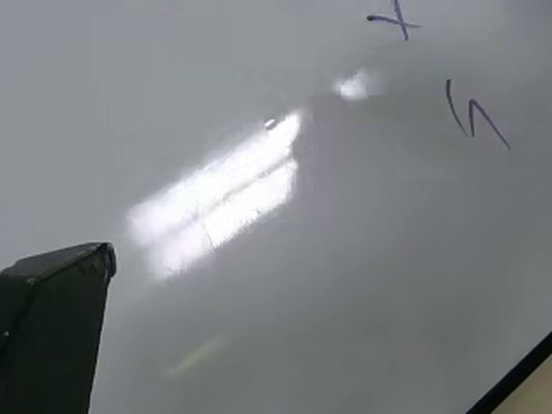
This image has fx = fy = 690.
[request] Estimate, in the real 3D scene, the distance from pixel (248, 250) to pixel (269, 231). [cm]
[reply] 0.9 cm
[request] Estimate, in the real 3D scene, the distance from pixel (30, 7) to pixel (320, 376). [cm]
[reply] 14.0 cm
[request] Estimate, in the real 3D scene, the distance from pixel (402, 305) to pixel (357, 375). [cm]
[reply] 2.8 cm
